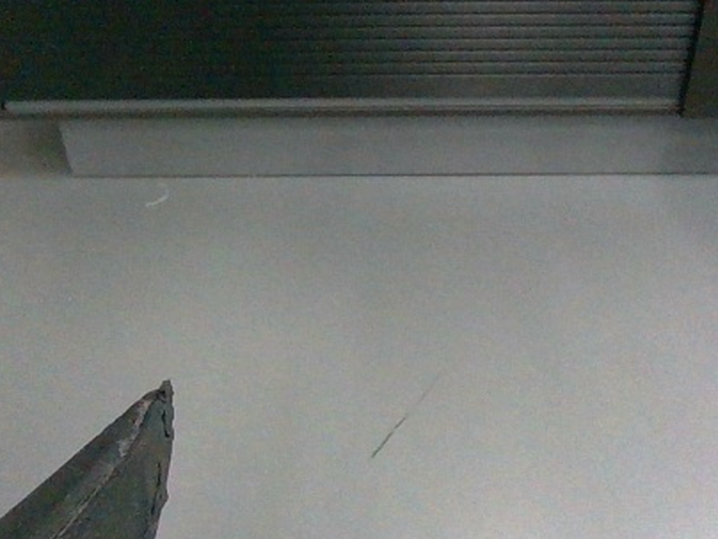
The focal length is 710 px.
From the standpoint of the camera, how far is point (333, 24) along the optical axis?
1.302 meters

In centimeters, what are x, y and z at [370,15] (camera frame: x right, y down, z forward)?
(2.2, -46.6, 128.9)

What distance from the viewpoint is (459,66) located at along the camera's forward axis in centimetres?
132.7

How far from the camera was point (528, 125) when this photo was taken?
142.4 centimetres

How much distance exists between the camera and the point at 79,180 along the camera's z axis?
1.532 m

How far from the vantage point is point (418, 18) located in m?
1.287

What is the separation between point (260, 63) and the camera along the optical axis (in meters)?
1.346

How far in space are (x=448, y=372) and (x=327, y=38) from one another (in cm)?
69.1

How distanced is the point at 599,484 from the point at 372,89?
851mm

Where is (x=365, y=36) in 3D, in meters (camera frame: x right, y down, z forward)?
(0.013, -0.433, 1.311)

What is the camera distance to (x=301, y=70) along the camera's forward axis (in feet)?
4.429

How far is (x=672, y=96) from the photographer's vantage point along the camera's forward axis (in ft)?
4.338

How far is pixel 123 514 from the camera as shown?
0.087 m

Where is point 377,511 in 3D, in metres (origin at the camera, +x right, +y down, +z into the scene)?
(0.021, 0.262, 0.781)
